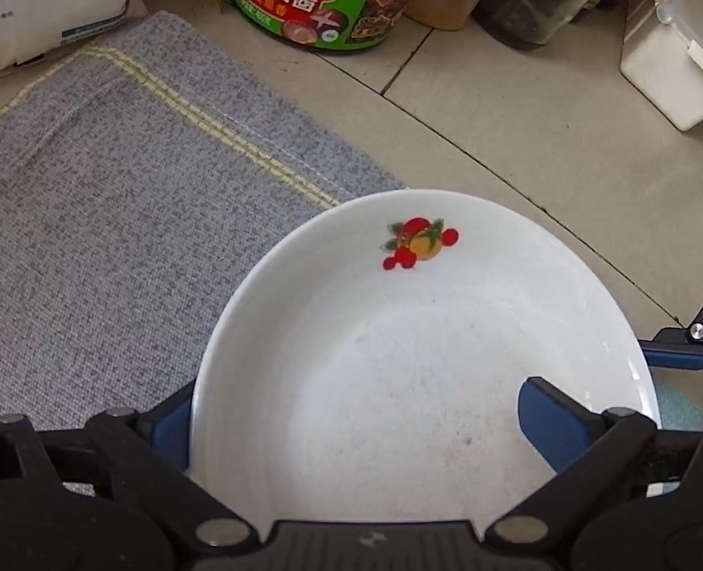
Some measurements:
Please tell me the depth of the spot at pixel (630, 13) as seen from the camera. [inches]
Maybe 16.0 in.
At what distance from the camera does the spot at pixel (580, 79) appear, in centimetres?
I'd estimate 32.6 cm.
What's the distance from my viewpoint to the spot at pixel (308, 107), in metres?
Close to 0.221 m.
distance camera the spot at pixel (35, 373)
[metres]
0.141 m or so.
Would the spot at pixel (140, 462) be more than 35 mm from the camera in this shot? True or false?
True
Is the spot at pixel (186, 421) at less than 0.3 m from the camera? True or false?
True
